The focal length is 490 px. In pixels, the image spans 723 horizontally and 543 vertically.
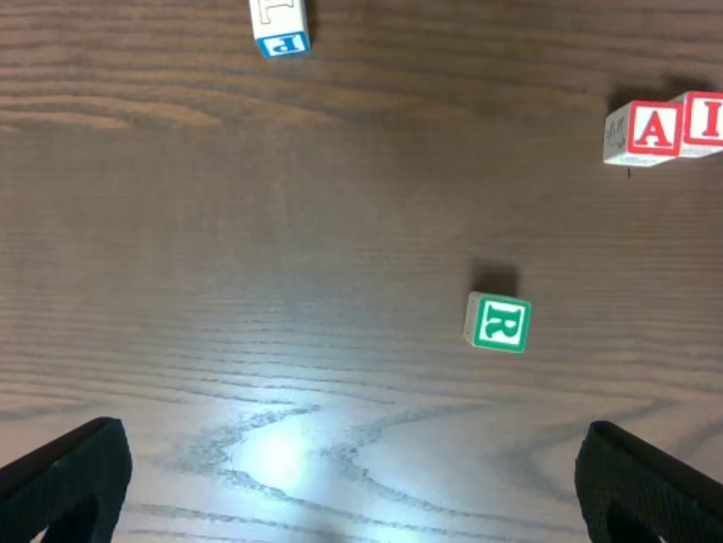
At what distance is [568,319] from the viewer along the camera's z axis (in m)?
0.311

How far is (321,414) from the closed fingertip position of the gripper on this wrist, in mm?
230

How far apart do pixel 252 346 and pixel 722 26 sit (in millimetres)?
353

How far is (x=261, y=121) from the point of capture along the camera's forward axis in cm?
31.1

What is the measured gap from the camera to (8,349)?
1.049 ft

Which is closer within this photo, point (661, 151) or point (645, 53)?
point (661, 151)

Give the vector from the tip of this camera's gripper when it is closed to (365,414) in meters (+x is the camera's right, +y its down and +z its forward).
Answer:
(0.006, 0.058, 0.221)

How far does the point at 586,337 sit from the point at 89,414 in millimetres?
328

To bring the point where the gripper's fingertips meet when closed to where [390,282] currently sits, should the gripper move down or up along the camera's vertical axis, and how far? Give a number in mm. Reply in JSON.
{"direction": "up", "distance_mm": 27}

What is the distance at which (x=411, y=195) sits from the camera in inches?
12.22

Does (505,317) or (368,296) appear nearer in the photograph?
(505,317)

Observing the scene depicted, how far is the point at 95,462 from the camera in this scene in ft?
0.272

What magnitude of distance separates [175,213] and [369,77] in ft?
0.498

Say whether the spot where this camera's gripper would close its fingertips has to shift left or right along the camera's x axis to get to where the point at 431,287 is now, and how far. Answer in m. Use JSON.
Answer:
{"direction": "right", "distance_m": 0.048}

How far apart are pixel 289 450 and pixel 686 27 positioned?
0.363 metres

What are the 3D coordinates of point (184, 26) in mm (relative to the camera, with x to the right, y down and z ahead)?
(-114, -158, 310)

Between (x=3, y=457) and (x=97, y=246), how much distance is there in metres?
0.159

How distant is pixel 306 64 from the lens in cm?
30.9

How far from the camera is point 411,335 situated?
313mm

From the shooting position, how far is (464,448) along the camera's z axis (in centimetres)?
31.5

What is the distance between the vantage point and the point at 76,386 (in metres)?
0.319

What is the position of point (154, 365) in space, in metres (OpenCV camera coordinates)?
(-0.137, 0.062, 0.318)

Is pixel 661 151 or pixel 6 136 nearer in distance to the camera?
pixel 661 151

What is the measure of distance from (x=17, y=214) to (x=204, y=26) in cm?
17.5

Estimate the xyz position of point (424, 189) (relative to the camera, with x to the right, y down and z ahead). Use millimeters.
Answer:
(39, -52, 310)
